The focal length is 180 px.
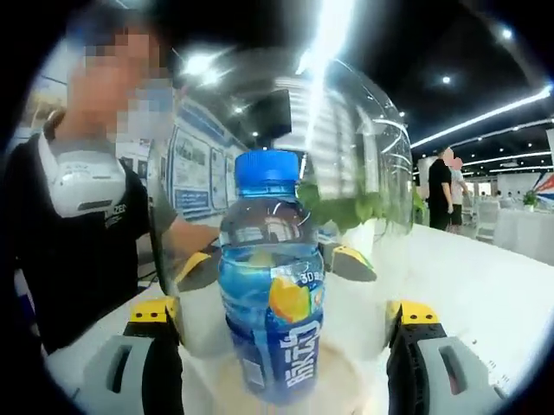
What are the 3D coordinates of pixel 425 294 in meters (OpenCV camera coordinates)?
(0.292, 0.169, 0.268)

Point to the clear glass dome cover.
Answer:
[363,130]

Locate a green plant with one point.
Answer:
(346, 213)

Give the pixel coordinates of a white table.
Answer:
(485, 293)

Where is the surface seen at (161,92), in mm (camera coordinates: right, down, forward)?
(-1512, -1489, 1490)

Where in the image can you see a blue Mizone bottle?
(270, 303)

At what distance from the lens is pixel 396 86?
6.656 ft

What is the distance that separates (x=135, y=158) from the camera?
1.29 meters

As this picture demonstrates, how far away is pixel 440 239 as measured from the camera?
24.71 inches

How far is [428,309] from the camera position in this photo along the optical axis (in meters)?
0.07

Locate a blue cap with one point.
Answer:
(266, 173)

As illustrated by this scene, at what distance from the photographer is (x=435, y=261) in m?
0.41

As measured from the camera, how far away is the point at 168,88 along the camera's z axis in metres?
1.58

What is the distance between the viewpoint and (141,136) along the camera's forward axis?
4.430ft

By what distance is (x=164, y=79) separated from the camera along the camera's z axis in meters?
1.47
